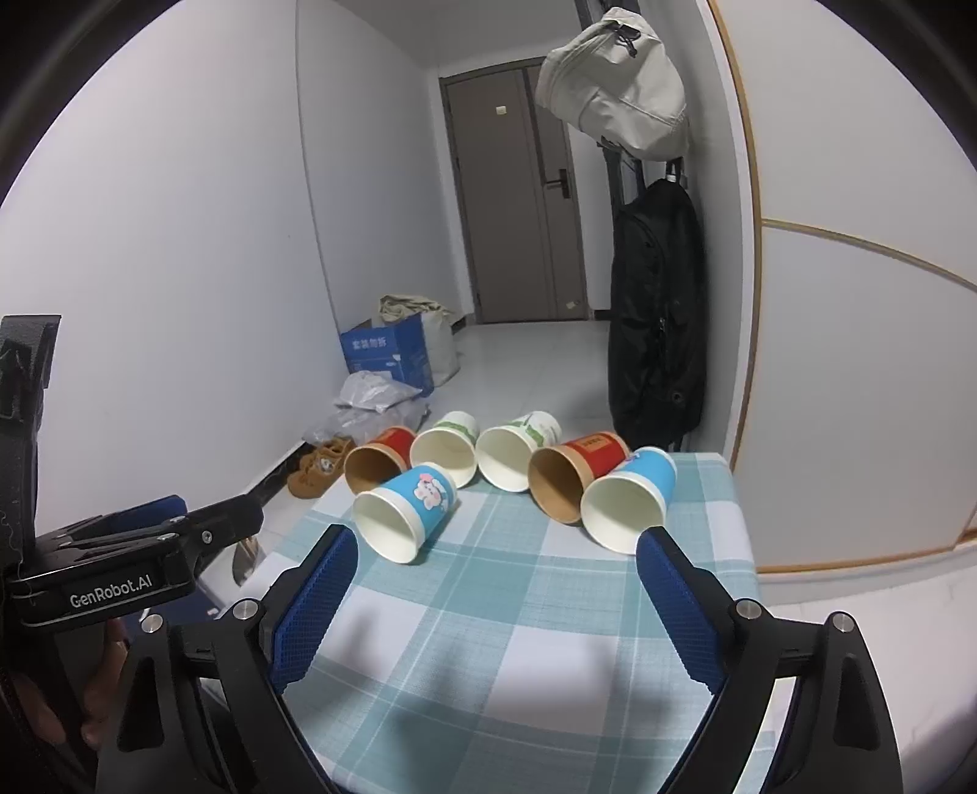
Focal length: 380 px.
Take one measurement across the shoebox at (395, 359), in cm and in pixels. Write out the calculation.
Real span ≈ 35.5 cm
Edge pixels: (348, 368), (427, 354)
Apparent span = √((427 - 348)² + (368 - 354)²) = 80 px
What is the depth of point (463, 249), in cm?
256.3
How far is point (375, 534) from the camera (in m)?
0.322
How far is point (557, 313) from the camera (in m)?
2.667
